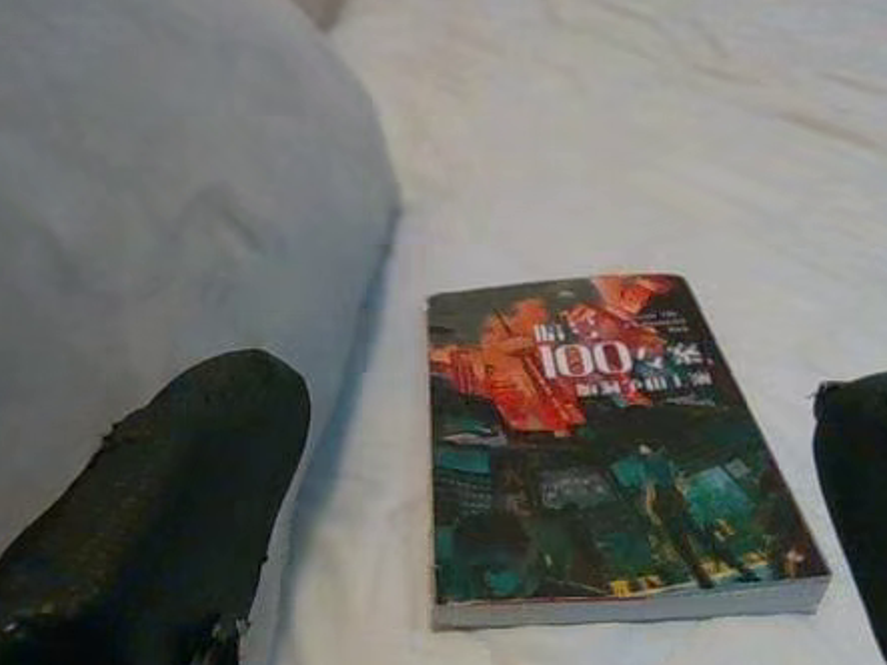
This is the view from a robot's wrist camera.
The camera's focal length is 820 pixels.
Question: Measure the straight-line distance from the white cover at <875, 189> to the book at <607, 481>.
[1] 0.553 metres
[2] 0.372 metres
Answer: 2

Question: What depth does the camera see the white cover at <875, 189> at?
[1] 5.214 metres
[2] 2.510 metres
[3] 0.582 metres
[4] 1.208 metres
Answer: 3

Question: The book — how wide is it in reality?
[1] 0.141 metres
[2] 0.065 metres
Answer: 1

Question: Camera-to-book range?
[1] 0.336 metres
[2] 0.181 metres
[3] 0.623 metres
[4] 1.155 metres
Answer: 1

